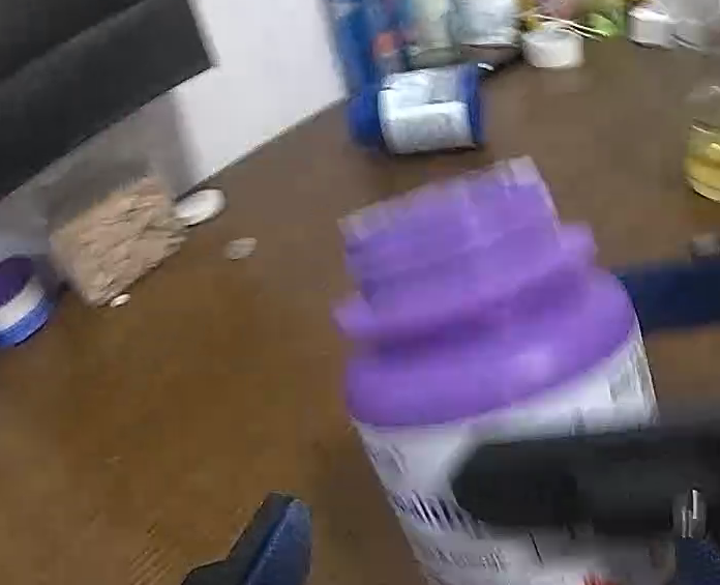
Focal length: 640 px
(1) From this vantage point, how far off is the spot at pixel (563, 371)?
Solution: Somewhere near 99 millimetres.
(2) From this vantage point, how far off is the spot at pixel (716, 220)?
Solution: Somewhere near 337 millimetres.
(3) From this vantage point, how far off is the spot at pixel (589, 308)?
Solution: Somewhere near 104 millimetres.
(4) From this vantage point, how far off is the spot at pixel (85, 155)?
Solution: Somewhere near 402 millimetres.
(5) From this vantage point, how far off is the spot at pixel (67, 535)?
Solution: Somewhere near 296 millimetres.
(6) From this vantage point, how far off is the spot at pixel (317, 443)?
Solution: Somewhere near 296 millimetres.
